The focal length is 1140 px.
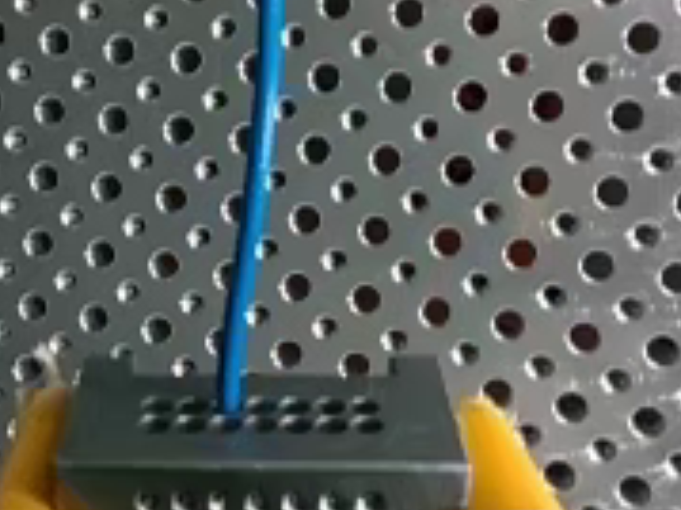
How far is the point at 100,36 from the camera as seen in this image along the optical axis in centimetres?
32.5

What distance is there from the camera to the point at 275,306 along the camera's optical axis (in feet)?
1.085

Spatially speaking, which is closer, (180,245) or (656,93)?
(656,93)

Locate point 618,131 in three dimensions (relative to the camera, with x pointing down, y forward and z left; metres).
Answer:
(-0.032, 0.309, -0.072)

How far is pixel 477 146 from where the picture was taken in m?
0.314

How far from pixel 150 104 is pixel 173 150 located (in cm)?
1.5

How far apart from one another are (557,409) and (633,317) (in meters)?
0.034

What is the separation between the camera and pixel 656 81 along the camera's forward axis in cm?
30.5

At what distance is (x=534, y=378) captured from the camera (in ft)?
1.058

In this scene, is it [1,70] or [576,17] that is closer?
[576,17]

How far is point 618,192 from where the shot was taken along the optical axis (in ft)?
1.031

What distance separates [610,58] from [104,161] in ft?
0.469

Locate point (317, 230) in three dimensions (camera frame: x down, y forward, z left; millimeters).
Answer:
(-7, 325, 7)

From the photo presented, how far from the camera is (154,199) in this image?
1.086 feet

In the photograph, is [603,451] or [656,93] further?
[603,451]

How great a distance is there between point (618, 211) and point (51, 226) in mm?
162

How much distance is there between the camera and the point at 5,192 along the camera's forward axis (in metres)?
0.338

